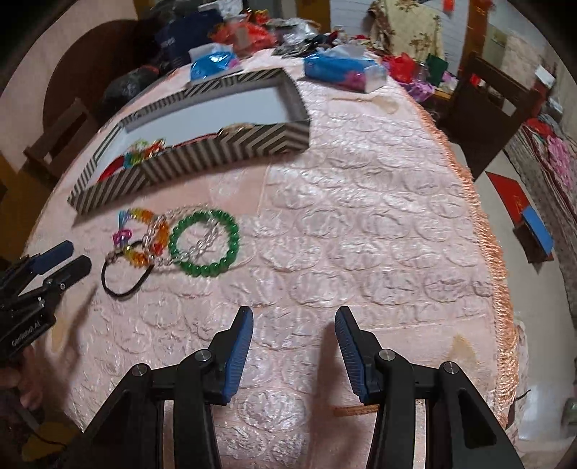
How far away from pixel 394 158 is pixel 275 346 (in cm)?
20.7

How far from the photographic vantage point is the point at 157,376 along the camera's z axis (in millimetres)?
66

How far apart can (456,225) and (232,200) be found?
7.87 inches

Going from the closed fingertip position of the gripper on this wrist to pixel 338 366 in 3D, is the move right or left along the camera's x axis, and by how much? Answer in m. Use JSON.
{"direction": "right", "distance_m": 0.028}

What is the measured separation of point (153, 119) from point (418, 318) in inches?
19.33

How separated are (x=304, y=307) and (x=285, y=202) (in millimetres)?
86

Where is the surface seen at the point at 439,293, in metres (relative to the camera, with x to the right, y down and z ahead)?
(0.107, 0.027, 0.132)

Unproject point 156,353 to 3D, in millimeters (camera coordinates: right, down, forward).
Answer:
(-95, 70, 127)

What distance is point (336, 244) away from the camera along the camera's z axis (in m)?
0.156

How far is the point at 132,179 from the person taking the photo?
0.190m

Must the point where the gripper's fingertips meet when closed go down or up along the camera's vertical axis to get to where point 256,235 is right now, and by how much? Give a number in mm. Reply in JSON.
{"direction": "up", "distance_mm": 52}

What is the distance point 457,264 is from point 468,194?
93mm

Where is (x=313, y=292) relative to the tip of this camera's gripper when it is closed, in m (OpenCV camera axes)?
(0.014, -0.013, 0.012)

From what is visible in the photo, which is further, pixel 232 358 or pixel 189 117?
pixel 189 117

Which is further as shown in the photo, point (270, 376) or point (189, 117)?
point (189, 117)

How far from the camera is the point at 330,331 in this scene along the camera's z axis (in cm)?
12.9

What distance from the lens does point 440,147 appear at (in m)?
0.206

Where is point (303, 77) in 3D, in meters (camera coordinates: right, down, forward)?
(0.026, -0.350, 0.333)

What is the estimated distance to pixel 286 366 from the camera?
4.76 inches

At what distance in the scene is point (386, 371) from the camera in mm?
68

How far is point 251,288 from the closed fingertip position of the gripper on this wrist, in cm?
3.5

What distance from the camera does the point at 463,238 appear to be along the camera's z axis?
15.0cm

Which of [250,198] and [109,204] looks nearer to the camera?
[250,198]

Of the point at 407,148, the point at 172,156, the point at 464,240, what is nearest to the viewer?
the point at 464,240

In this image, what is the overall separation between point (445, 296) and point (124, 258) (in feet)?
0.887

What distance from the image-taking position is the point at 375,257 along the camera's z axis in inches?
5.86

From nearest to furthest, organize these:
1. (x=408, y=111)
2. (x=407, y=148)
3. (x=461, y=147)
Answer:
(x=407, y=148), (x=408, y=111), (x=461, y=147)
